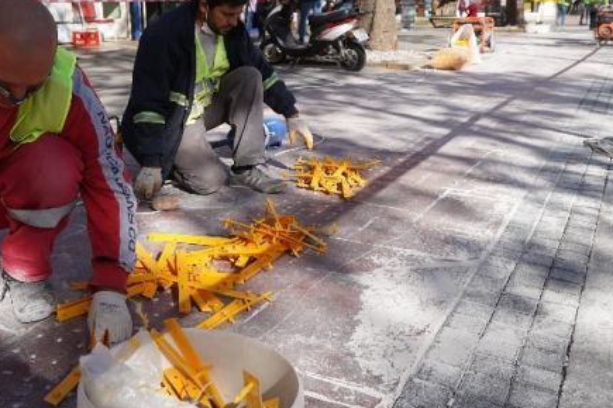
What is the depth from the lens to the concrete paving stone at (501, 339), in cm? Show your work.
Edge pixels: (479, 342), (518, 352)
Physical size parallel to the image plane ≈ 14.9 cm
Size in pixels = sqrt((518 - 479)^2 + (352 - 342)^2) = 40 px
Focal length ≈ 680 px
Distance = focal length * physical size / size in pixels = 680 * 14.9 / 40 = 253.3 cm
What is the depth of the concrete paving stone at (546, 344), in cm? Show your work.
Edge pixels: (527, 347), (569, 343)
Physical size parallel to the image plane ≈ 15.7 cm
Size in pixels = sqrt((569 - 527)^2 + (347 - 343)^2) = 42 px
Distance = focal length * physical size / size in pixels = 680 * 15.7 / 42 = 254.2 cm
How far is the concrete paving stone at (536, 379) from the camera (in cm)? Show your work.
Edge pixels: (516, 379), (563, 380)
Physical size parallel to the image plane ≈ 15.6 cm
Size in pixels = sqrt((563 - 516)^2 + (380 - 379)^2) = 47 px
Distance = focal length * physical size / size in pixels = 680 * 15.6 / 47 = 225.7 cm
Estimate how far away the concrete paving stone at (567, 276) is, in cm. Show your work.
Edge pixels: (549, 275), (585, 278)
Physical size parallel to the image plane ≈ 16.3 cm
Size in pixels = sqrt((585 - 549)^2 + (278 - 275)^2) = 36 px
Distance = focal length * physical size / size in pixels = 680 * 16.3 / 36 = 307.9 cm
